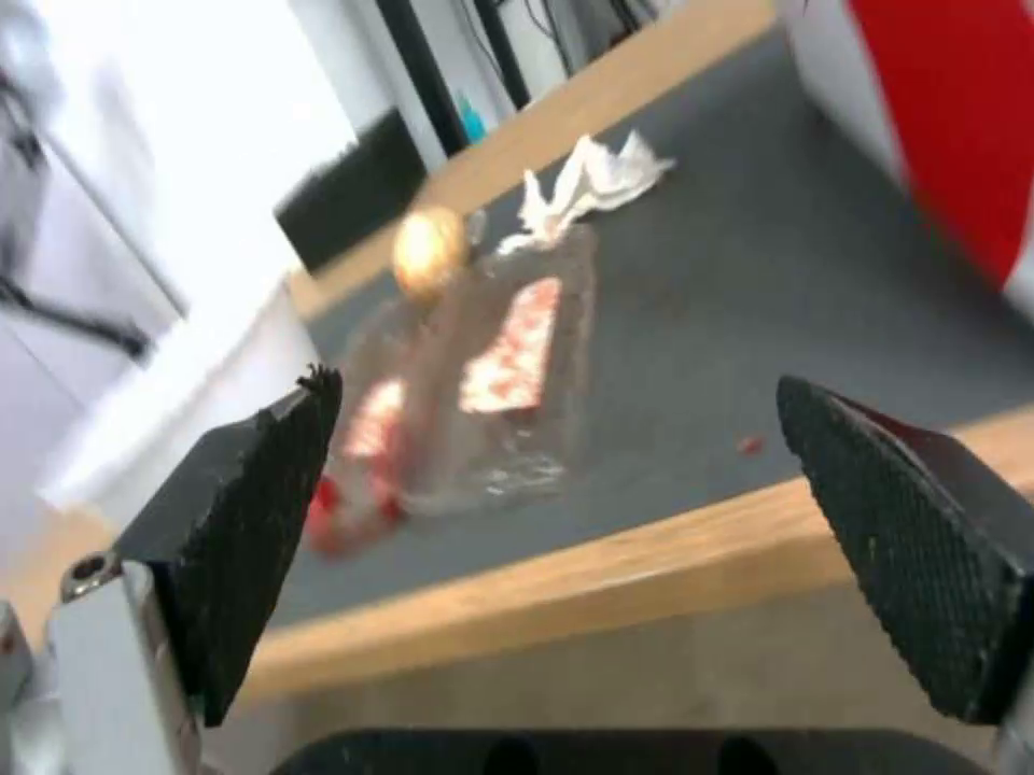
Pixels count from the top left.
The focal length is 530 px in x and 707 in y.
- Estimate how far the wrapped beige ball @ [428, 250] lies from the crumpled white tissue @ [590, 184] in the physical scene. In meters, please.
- 0.153 m
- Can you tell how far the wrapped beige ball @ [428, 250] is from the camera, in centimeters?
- 47.6 cm
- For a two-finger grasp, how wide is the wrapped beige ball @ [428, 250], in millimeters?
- 73 mm
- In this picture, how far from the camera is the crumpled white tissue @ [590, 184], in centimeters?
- 42.3 cm
